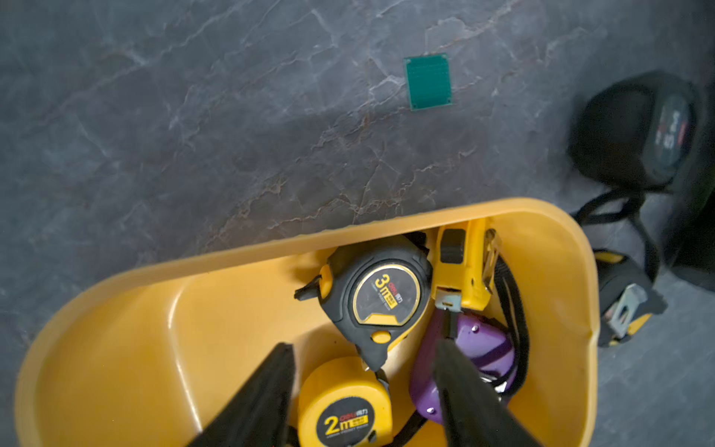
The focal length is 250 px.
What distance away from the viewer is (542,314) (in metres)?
0.16

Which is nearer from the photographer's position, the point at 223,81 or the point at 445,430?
the point at 445,430

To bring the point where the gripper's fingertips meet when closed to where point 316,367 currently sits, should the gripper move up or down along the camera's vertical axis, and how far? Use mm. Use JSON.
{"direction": "down", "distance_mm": 44}

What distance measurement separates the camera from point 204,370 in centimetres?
15.5

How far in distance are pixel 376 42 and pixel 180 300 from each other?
186 mm

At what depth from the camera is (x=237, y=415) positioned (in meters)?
0.06

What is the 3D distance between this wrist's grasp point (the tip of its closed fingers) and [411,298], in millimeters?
52

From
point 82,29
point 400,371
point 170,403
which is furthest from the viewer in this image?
point 400,371

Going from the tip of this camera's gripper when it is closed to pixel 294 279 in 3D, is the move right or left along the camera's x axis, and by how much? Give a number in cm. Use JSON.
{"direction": "left", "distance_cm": 4.2}

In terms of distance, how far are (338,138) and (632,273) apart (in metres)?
0.22

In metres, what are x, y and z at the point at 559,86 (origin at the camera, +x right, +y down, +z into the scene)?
(0.145, -0.089, 0.181)

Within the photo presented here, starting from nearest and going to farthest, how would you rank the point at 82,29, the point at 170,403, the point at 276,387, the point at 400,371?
the point at 276,387 < the point at 82,29 < the point at 170,403 < the point at 400,371

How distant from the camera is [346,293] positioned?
0.13 meters

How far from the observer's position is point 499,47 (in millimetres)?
168

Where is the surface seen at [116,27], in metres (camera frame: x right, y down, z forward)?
(-0.124, -0.091, 0.127)

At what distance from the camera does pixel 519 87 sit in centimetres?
17.5

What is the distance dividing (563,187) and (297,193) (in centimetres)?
19.9

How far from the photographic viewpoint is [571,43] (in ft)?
0.59

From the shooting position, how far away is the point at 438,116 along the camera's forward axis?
0.17 m

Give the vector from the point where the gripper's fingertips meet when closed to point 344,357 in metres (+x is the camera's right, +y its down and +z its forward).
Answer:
(-0.010, 0.036, 0.071)

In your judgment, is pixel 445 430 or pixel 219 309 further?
pixel 219 309

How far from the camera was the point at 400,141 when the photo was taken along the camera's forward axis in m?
0.16

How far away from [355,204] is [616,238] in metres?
0.22

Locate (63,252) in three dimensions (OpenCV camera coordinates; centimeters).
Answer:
(-16.0, 1.7, 13.5)

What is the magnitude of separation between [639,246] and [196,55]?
355 mm

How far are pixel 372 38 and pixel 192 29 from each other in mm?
100

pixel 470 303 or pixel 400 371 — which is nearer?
pixel 470 303
